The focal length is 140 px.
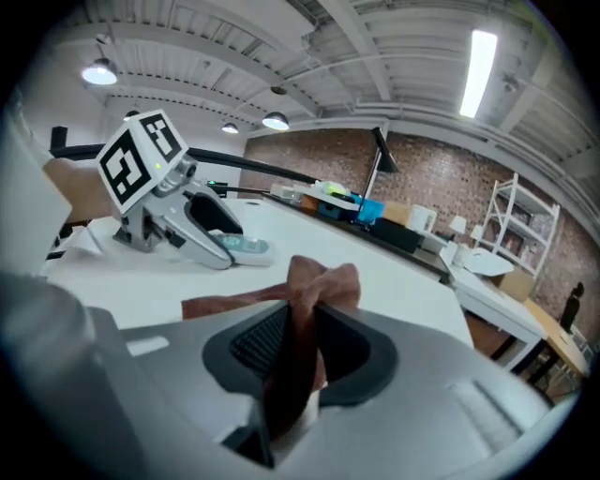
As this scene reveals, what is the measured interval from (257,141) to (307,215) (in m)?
5.92

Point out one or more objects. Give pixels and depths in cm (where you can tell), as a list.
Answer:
- blue bin [368,211]: 89.1 cm
- cloth [322,280]

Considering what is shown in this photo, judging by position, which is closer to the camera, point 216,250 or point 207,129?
point 216,250

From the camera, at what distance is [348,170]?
111.69 inches

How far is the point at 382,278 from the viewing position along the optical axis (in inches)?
9.36

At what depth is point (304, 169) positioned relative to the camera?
361.6 centimetres

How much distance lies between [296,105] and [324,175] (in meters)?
2.13

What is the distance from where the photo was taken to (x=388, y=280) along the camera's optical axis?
0.24 meters

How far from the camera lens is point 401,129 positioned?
76.27 inches

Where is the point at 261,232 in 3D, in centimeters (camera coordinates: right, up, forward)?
(-8.7, 0.6, 31.0)

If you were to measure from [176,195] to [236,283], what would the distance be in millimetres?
121

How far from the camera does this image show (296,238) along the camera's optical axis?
1.068ft

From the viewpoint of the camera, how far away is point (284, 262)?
219 millimetres

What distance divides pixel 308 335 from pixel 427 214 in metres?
1.17

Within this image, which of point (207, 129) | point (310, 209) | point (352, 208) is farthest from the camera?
point (207, 129)

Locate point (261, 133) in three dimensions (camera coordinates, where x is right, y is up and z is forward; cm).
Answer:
(-146.9, 381.9, 456.4)

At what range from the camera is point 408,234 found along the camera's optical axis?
19.00 inches

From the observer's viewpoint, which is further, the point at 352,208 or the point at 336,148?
the point at 336,148
